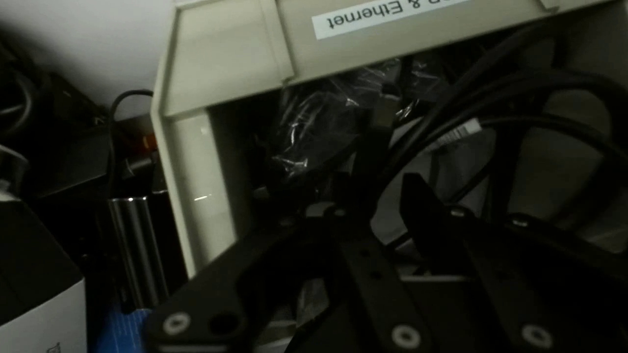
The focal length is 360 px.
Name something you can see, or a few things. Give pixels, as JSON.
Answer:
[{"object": "thick black cable", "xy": [549, 77]}]

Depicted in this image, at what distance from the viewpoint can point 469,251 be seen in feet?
0.316

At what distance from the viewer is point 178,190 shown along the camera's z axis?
133 mm

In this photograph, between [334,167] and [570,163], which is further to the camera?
[570,163]

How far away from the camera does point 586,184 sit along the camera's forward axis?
194 millimetres

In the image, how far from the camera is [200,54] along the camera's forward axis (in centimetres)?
14.4

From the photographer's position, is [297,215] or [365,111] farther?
[365,111]

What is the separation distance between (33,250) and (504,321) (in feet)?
0.711

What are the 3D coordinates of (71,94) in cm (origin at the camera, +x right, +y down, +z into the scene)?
(-15.0, -5.2, 22.2)

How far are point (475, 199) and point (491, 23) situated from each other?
0.557 ft

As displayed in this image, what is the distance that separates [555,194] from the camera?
22.1 centimetres

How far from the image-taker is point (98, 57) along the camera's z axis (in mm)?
210

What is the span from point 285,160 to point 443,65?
0.085 metres

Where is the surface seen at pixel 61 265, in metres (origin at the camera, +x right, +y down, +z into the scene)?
(-0.133, 0.046, 0.189)

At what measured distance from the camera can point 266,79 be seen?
5.41 inches

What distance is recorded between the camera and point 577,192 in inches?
7.93

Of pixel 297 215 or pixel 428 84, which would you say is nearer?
pixel 297 215

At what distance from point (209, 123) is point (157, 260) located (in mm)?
127
